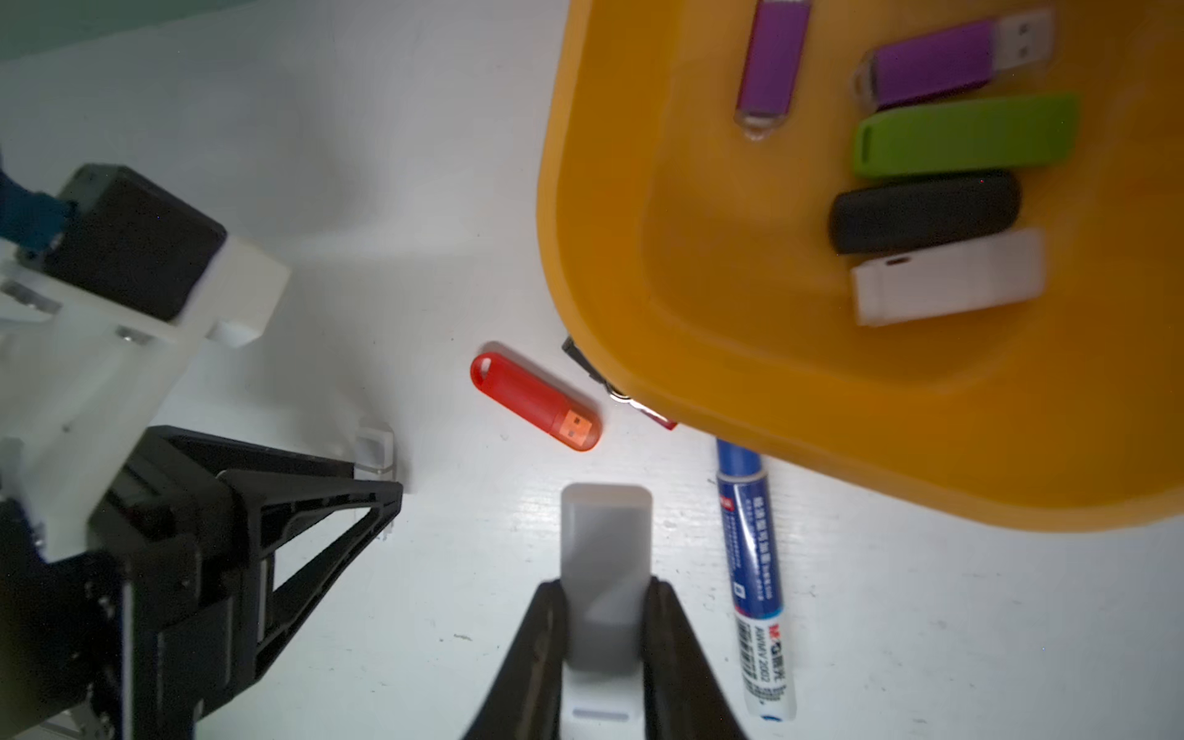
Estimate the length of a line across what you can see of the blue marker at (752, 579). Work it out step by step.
True size ≈ 1.9 cm
Edges: (730, 582), (780, 576)
Apparent size = √((780 - 730)² + (582 - 576)²) = 50 px
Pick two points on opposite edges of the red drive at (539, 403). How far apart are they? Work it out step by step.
True size ≈ 6.4 cm
Edges: (472, 361), (598, 440)
Apparent size = √((598 - 472)² + (440 - 361)²) = 149 px
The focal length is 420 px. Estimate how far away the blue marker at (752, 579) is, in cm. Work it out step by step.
Depth = focal length × true size / apparent size = 420 × 1.9 / 50 = 16.0 cm
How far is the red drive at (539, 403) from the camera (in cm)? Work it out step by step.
Depth = focal length × true size / apparent size = 420 × 6.4 / 149 = 18.0 cm
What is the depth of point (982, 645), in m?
0.157
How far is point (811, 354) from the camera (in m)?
0.154
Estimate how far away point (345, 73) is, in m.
0.186
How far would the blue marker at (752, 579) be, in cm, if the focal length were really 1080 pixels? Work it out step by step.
Depth = focal length × true size / apparent size = 1080 × 1.9 / 50 = 41.0 cm
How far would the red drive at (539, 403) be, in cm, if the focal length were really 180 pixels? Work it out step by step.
Depth = focal length × true size / apparent size = 180 × 6.4 / 149 = 7.7 cm
